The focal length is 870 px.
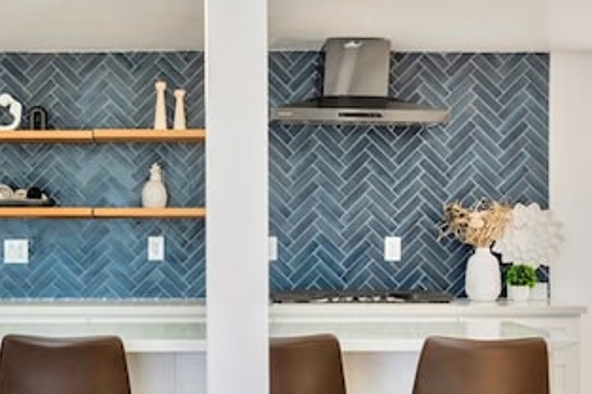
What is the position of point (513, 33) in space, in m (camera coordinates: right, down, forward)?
(1.13, -0.86, 4.81)

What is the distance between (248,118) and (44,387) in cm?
113

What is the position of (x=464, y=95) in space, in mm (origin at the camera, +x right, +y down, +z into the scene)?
(976, -588, 5305)

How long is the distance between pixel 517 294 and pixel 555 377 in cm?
52

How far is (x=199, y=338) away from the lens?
2909 mm

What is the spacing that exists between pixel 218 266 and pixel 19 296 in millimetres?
3180

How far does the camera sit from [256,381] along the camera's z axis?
216 cm

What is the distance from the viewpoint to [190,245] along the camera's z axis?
5.10 metres

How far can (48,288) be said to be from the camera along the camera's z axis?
499cm

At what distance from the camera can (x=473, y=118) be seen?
208 inches

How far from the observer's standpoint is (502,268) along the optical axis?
5.17 meters

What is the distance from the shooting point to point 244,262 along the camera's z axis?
216cm

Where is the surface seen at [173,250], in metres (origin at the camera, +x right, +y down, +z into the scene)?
(-0.73, 0.32, 5.09)

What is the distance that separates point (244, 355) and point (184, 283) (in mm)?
2969

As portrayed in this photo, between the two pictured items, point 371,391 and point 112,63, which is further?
point 112,63

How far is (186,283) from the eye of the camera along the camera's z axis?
5075 millimetres

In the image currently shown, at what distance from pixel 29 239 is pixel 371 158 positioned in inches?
81.7

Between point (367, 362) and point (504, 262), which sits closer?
point (367, 362)

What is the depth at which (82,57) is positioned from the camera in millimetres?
5108

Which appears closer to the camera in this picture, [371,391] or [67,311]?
[371,391]

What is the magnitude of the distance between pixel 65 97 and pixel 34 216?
729 mm
